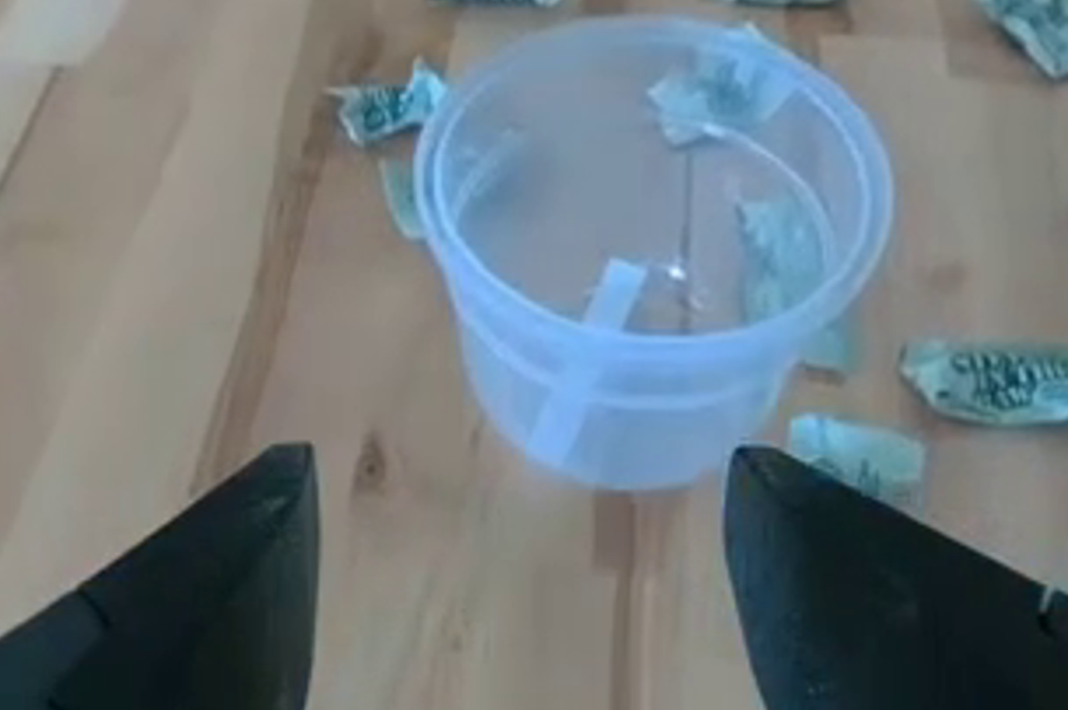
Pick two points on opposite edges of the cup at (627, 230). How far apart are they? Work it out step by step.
Actual size: about 10.1 cm
Opposite edges: (447, 98), (800, 357)
Size in pixels = sqrt((800 - 447)^2 + (357 - 98)^2) = 438 px
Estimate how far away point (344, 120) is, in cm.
37.6
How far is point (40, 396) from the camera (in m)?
0.33
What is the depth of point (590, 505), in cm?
29.7
